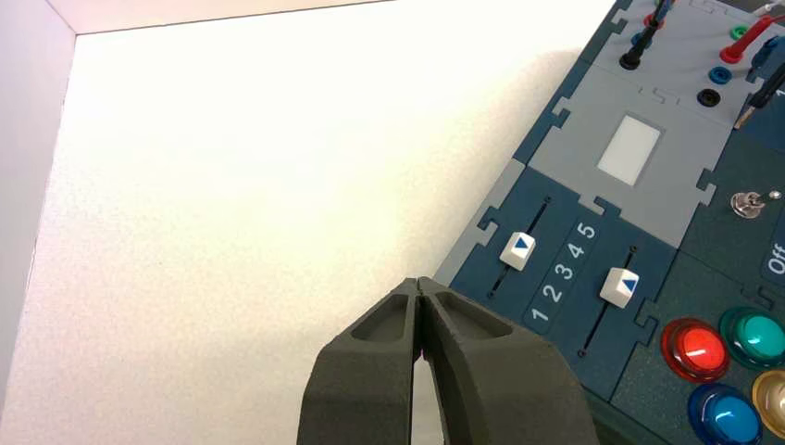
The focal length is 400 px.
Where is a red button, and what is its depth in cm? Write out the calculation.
Position in the image: (694, 346)
Edge pixels: (667, 364), (721, 337)
Apparent size = sqrt((721 - 667)^2 + (364 - 337)^2) = 60 px
Real size: about 2.9 cm
Distance = focal length * real size / apparent size = 400 * 2.9 / 60 = 19.3 cm
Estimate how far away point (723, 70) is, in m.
0.274
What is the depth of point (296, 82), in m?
0.382
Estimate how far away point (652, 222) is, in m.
0.235
